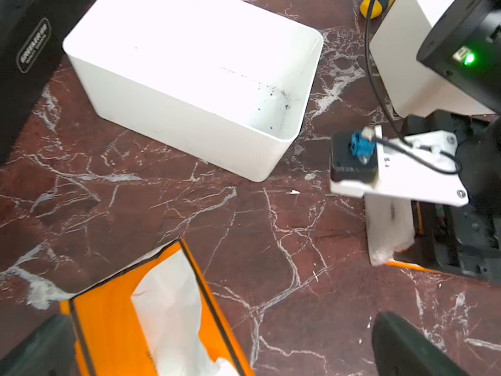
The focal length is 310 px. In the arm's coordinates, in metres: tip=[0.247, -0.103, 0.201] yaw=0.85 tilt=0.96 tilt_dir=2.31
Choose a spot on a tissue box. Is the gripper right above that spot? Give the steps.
Tissue box: at (107, 345)
Where the gripper would land: (194, 325)
Offset right in the image ≈ -0.051 m
Offset up in the image ≈ -0.010 m
Image right, in the arm's axes = (cos(yaw), sin(yaw)) = (cos(0.85), sin(0.85)) = (0.660, 0.751)
Image up, in the arm's axes = (-sin(yaw), cos(yaw)) = (-0.751, 0.660)
Move = offset right × image right + offset up × image up = -0.051 × (0.660, 0.751) + (-0.010) × (-0.751, 0.660) = (-0.026, -0.045) m
Goal = tip + move = (0.247, -0.103) + (-0.026, -0.045) = (0.221, -0.148) m
Distance to move = √((-0.026)² + (-0.045)²) = 0.052 m
Lined up (within 0.02 m)? 0.052 ≥ 0.02, so no
